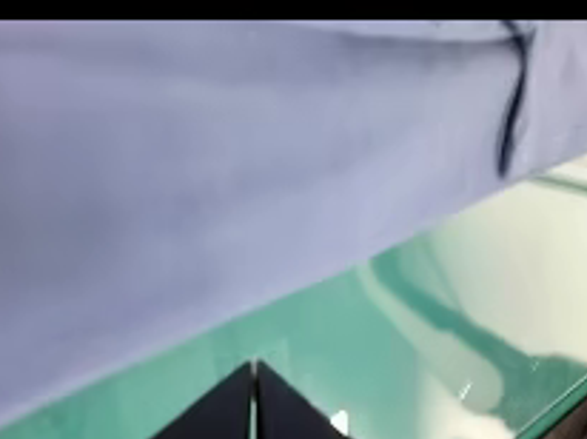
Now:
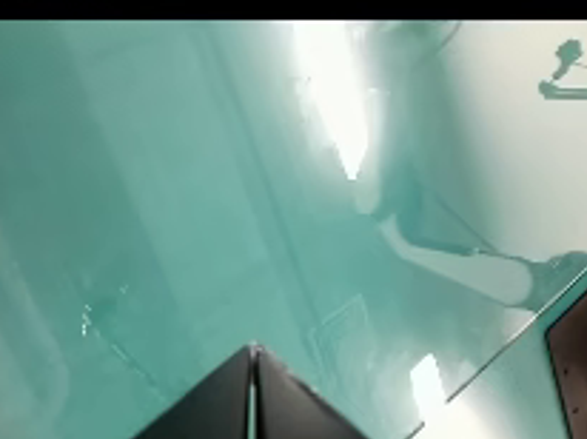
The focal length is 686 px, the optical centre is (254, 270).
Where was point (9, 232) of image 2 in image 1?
out of view
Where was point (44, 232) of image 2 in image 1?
out of view
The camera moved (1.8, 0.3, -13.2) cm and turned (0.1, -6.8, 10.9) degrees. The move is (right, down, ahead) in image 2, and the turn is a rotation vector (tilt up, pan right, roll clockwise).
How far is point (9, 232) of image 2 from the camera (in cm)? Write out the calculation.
Match in image 1: out of view, so can't triangulate
Estimated depth ≈ 33.0 cm
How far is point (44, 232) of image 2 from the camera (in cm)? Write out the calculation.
Match in image 1: out of view, so can't triangulate
Estimated depth ≈ 33.9 cm
